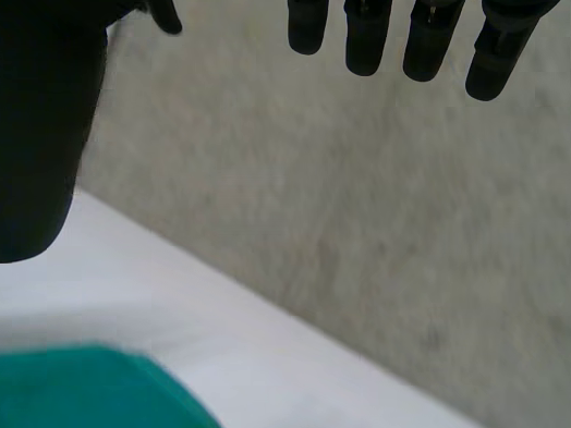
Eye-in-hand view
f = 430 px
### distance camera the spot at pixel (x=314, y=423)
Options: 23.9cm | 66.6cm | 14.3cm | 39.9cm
39.9cm

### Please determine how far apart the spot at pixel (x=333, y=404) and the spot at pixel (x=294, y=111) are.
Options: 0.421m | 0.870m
0.421m

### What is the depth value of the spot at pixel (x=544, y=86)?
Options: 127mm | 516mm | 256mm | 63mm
516mm

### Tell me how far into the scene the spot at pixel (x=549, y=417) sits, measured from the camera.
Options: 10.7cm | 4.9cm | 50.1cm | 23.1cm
50.1cm

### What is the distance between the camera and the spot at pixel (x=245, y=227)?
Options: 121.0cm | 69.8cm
69.8cm

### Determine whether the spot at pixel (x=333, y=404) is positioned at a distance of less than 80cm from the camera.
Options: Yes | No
Yes

